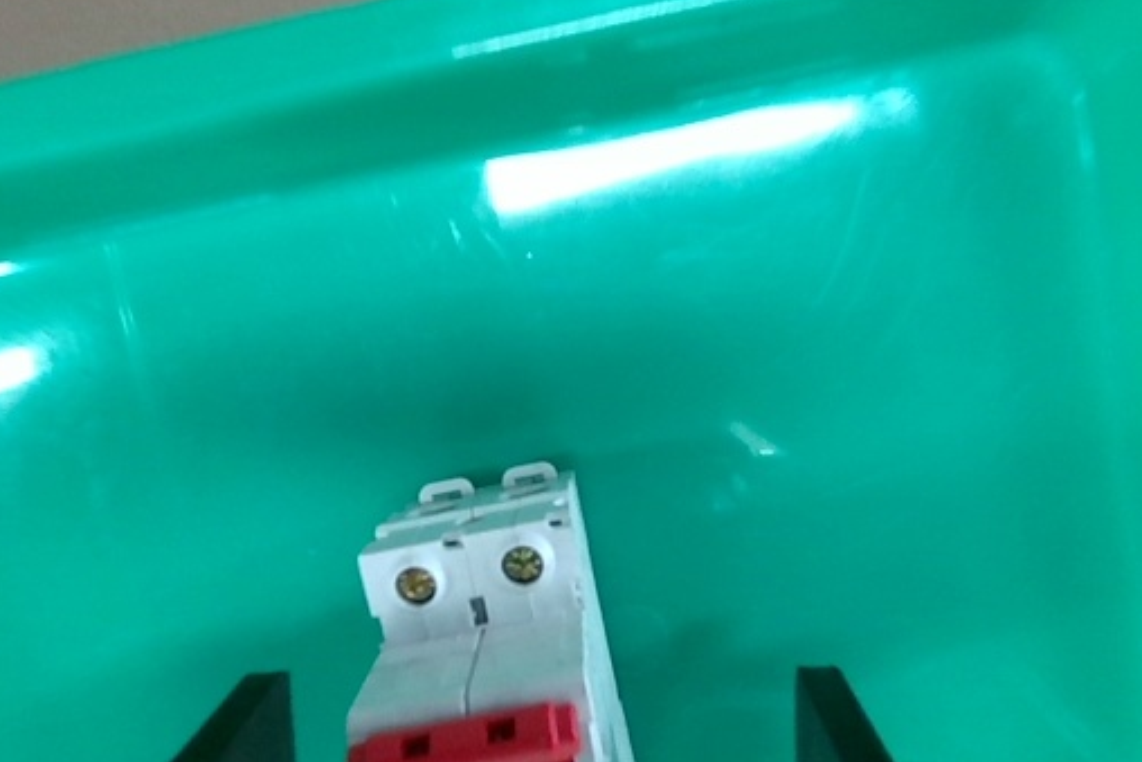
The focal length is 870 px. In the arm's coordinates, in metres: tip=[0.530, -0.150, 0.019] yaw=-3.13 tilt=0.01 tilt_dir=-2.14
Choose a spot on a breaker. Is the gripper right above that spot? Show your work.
Breaker: at (488, 742)
Spot straight below the gripper: (543, 686)
Gap right in the picture ≈ -0.005 m
Gap up in the picture ≈ 0.014 m, ignoring height (the point only appears below the landing spot because of the viewpoint)
Picture right, in the arm's axes = (cos(yaw), sin(yaw)) = (cos(-3.13), sin(-3.13)) = (-1.000, -0.012)
Picture up, in the arm's axes = (-sin(yaw), cos(yaw)) = (0.012, -1.000)
Move = gap right × picture right + gap up × picture up = -0.005 × (-1.000, -0.012) + 0.014 × (0.012, -1.000) = (0.005, -0.014) m
Target = tip + move = (0.530, -0.150) + (0.005, -0.014) = (0.535, -0.164) m
Length of the move = √(0.005² + (-0.014)²) = 0.015 m
Lined up (within 0.02 m)? 0.015 < 0.02, so yes
